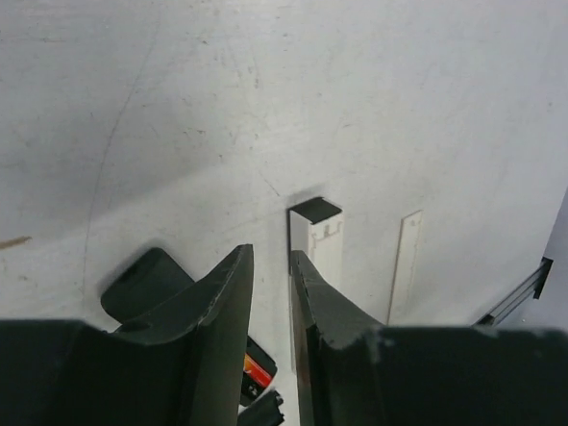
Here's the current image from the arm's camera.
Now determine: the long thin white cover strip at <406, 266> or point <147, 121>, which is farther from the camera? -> The long thin white cover strip at <406, 266>.
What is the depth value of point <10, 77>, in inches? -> Approx. 5.1 inches.
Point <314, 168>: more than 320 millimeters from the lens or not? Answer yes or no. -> No.
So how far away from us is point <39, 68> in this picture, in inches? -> Approx. 5.2 inches.
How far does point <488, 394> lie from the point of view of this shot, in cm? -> Approx. 3.0 centimeters.
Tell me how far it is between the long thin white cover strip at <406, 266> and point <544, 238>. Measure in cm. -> Approx. 42.9 centimeters.
